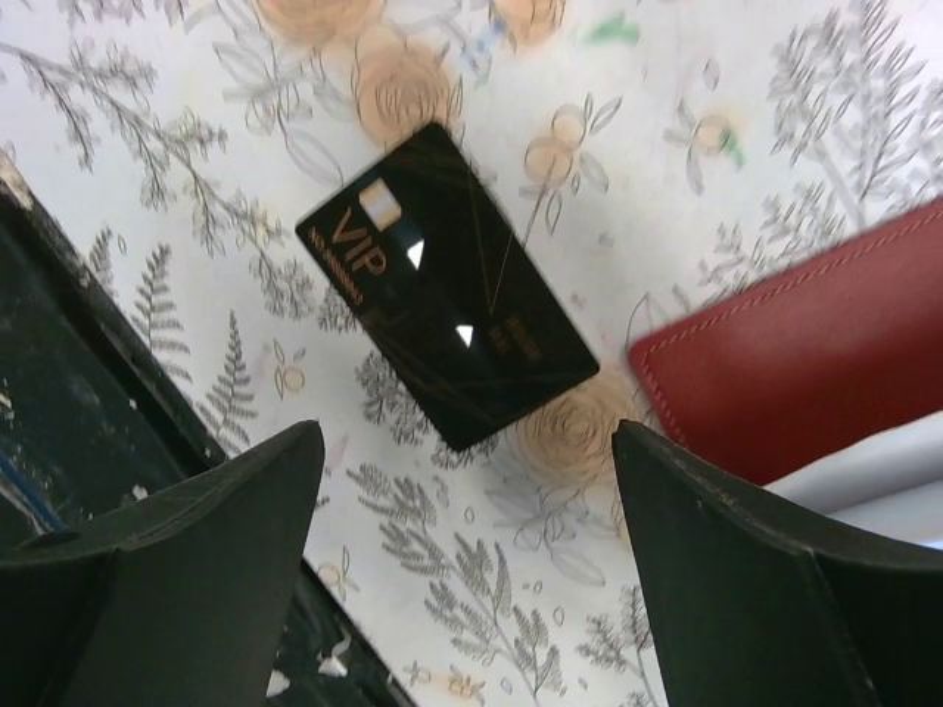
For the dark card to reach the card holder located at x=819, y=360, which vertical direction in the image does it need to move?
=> Down
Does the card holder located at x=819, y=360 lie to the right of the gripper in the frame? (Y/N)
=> Y
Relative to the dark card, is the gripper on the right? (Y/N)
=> Y
